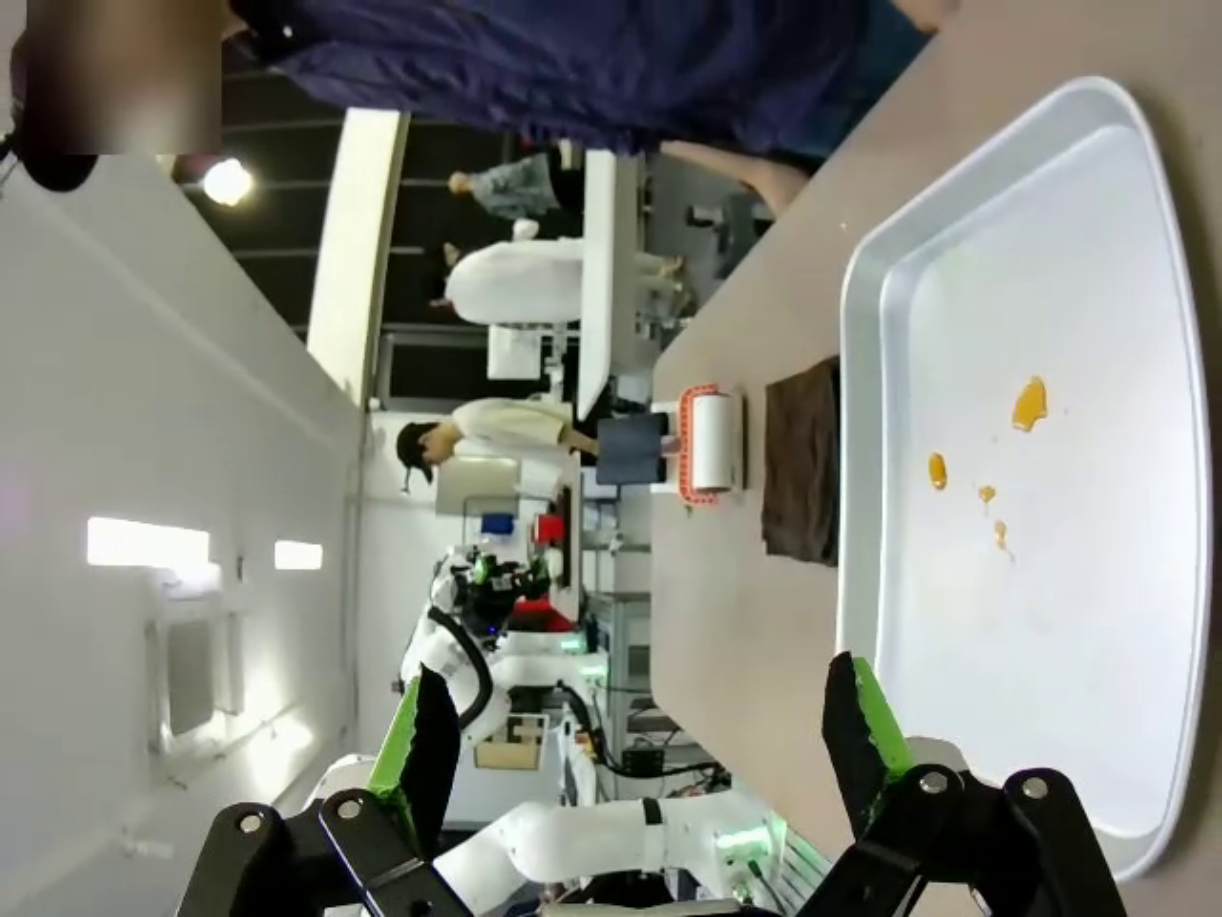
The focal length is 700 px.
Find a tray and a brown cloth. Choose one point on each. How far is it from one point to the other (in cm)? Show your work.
Tray: at (1045, 648), depth ≈ 29.2 cm
Brown cloth: at (799, 520), depth ≈ 59.2 cm
Difference in the image plane ≈ 6.9 cm
Depth difference = 59.2 − 29.2 = 30.0 cm
Distance = √(difference in the image plane² + depth difference²) = √(6.9² + 30.0²) = 30.8 cm
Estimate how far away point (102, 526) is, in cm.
208.8
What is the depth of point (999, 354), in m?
0.342
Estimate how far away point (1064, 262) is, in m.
0.284
